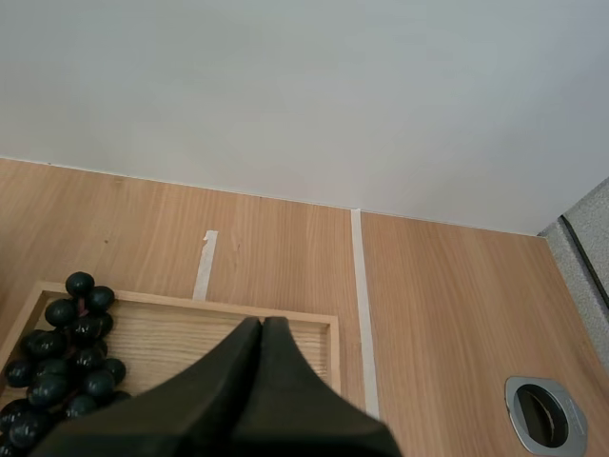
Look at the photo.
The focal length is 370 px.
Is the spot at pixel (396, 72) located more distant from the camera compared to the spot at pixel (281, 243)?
no
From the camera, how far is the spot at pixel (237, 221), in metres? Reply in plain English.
0.411 m, roughly.
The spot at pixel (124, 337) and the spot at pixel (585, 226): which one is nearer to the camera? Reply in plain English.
The spot at pixel (124, 337), I think.
